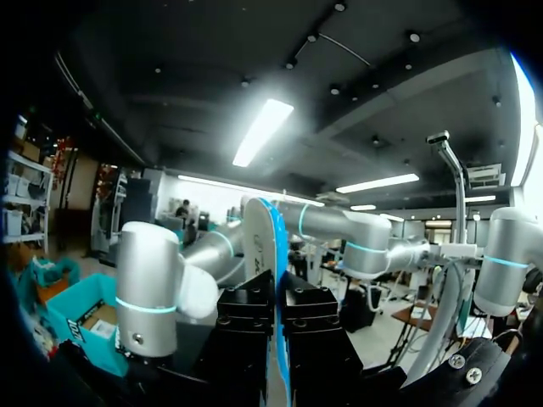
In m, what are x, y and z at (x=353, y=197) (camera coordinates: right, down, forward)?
(2.846, -0.407, 6.186)

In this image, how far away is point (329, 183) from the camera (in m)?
6.073

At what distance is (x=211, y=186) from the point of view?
559.9 cm

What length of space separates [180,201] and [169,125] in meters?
2.612

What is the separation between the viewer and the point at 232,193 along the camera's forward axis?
5.788 m

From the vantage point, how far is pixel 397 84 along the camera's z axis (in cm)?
123.1

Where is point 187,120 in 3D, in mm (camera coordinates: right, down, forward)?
(-1907, -1914, 3221)

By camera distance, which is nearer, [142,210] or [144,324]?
[144,324]

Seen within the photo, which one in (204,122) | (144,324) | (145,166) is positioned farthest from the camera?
(145,166)

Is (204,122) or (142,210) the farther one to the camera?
(204,122)

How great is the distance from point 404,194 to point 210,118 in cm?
633.4

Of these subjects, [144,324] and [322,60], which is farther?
[322,60]

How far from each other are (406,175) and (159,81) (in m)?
4.743

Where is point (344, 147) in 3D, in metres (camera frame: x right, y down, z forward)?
(1.336, -1.217, 3.208)

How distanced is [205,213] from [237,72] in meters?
4.350

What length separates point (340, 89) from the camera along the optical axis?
1997mm

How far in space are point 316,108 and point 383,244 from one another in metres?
2.726

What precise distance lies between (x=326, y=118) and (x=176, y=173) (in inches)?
186.27

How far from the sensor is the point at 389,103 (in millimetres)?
1597

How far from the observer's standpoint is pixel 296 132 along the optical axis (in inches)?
123.19

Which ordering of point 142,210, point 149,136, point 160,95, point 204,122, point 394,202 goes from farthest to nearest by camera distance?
point 394,202
point 149,136
point 204,122
point 160,95
point 142,210

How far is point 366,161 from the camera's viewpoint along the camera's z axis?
11.953ft

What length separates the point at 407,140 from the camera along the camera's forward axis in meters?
2.789
